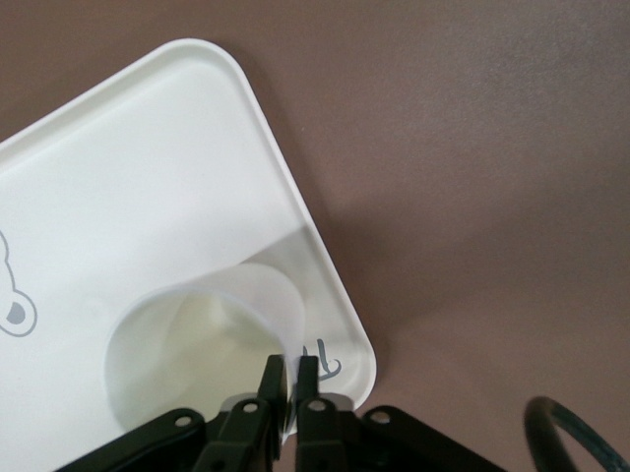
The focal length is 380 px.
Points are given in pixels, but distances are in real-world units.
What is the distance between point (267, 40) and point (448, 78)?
9.6 cm

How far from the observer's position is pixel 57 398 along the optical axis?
0.819ft

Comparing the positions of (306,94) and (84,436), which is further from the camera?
(84,436)

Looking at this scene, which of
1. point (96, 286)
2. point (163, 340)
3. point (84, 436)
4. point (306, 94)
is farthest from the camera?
point (84, 436)

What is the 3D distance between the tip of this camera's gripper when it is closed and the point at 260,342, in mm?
57

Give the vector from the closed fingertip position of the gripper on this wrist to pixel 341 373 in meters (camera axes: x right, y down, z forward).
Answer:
(0.025, 0.019, 0.056)

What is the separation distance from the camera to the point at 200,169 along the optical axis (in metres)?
0.210

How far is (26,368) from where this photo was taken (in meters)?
0.248

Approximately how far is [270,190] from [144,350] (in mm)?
100

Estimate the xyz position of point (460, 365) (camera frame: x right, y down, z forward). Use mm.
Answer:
(81, 72, 215)

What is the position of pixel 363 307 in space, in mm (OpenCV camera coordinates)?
(26, 40, 216)

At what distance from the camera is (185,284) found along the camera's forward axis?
0.204 metres

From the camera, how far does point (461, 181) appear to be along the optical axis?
0.651 ft

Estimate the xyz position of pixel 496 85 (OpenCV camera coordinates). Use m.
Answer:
(0.090, -0.076, 0.189)

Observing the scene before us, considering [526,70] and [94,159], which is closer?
[526,70]

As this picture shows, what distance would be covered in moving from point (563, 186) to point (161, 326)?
0.694ft

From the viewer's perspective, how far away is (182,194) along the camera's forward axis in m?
0.214

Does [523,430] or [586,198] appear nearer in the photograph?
[586,198]

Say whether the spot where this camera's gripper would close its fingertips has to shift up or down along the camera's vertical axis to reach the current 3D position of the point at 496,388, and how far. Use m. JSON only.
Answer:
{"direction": "down", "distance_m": 0.026}

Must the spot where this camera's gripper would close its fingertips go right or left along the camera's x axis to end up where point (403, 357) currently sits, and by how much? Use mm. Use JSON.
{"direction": "right", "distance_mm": 60}

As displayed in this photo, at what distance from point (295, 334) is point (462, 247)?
10.0cm

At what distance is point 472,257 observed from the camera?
0.670 feet

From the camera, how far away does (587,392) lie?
208 millimetres

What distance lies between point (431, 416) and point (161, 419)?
0.167m

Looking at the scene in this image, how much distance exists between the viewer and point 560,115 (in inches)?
7.38

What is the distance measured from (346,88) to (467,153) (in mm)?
72

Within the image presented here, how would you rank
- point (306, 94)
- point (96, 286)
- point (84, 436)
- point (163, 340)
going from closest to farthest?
1. point (163, 340)
2. point (306, 94)
3. point (96, 286)
4. point (84, 436)
